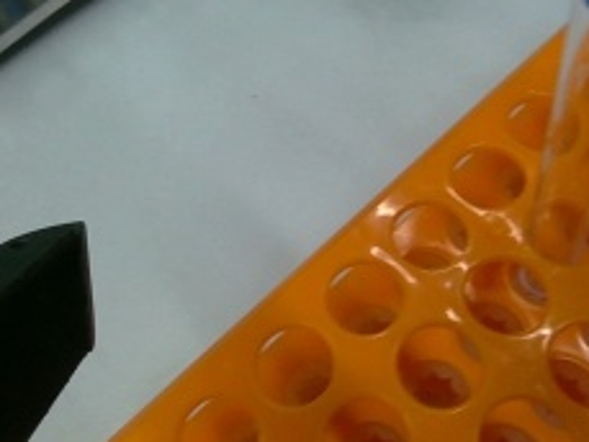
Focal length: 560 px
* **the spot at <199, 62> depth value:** 25 centimetres
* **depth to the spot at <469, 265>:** 13 centimetres
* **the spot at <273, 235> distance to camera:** 20 centimetres
